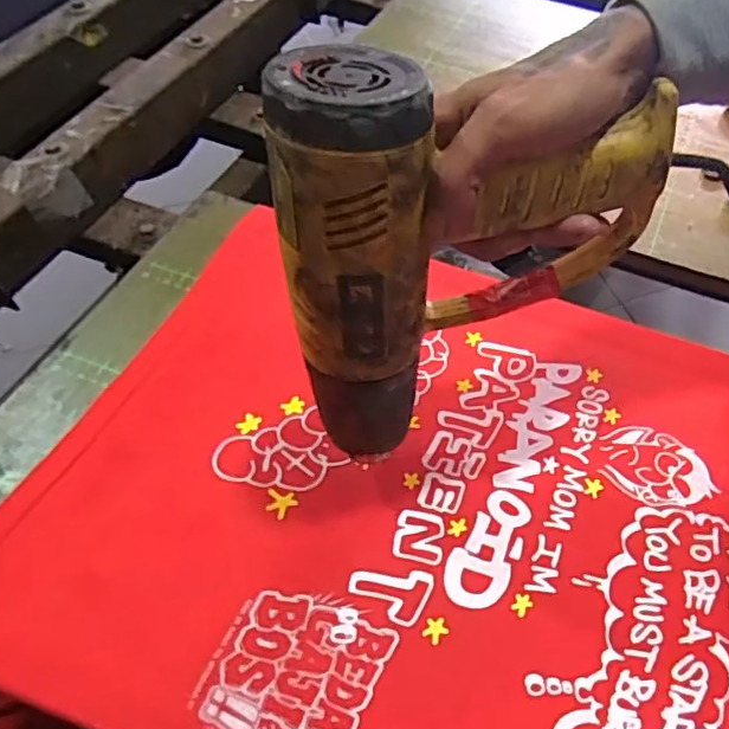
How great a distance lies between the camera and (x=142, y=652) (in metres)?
0.42

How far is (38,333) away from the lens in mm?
1128

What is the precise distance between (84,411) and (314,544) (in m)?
0.20

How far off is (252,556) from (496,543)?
15.7cm

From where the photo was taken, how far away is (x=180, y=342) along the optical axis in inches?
21.58

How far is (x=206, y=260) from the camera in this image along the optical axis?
1.978ft

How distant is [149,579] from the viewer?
44.0 cm

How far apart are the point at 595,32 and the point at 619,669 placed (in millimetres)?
349

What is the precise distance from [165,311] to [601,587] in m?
0.40

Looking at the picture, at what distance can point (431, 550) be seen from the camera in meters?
0.43

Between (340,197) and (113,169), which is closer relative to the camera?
(340,197)

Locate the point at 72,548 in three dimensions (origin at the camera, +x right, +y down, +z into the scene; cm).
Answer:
(-17.4, 11.7, 45.4)

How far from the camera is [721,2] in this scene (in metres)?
0.29

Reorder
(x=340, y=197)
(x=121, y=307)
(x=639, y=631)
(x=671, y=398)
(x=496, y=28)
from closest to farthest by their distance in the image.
(x=340, y=197) < (x=639, y=631) < (x=671, y=398) < (x=121, y=307) < (x=496, y=28)

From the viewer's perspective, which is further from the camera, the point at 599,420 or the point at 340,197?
the point at 599,420

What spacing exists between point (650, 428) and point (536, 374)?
97 mm

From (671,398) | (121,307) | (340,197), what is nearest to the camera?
(340,197)

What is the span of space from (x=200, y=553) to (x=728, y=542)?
0.35m

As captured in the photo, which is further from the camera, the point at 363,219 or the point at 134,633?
the point at 134,633

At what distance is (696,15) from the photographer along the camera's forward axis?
0.29 metres

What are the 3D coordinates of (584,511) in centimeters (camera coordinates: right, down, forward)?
(15.3, 10.3, 43.5)

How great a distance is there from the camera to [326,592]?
425 millimetres

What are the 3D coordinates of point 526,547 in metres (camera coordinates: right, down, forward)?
(0.109, 0.123, 0.425)
